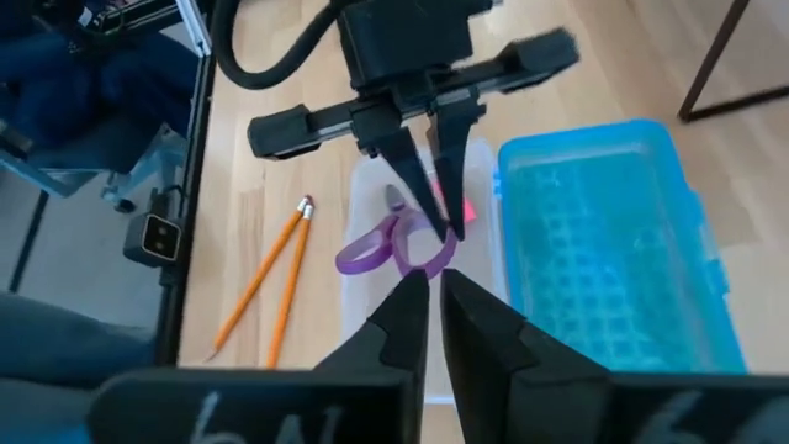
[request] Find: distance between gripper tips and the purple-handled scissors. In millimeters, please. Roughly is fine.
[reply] 136 millimetres
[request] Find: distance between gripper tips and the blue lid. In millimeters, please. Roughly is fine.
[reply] 264 millimetres
